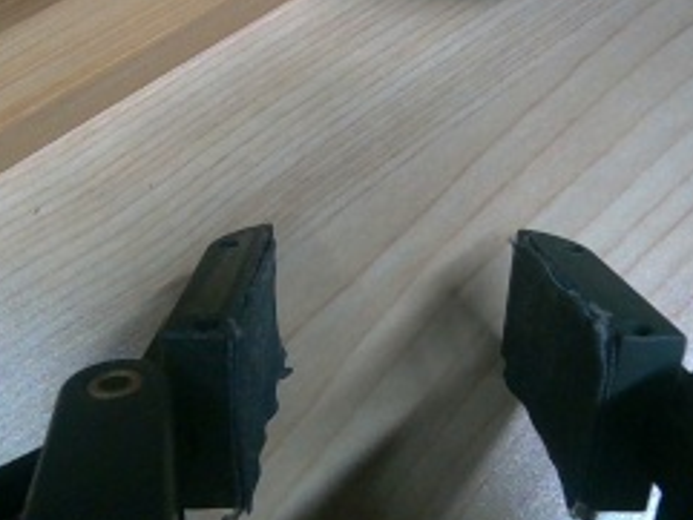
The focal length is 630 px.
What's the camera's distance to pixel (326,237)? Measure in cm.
Around 11.8 centimetres.
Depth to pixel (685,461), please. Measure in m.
About 0.067 metres.
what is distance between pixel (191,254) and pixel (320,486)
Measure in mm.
About 48 millimetres, straight-line.
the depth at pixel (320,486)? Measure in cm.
Its depth is about 10.2 centimetres.
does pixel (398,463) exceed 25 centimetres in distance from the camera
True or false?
false
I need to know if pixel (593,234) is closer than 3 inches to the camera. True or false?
false
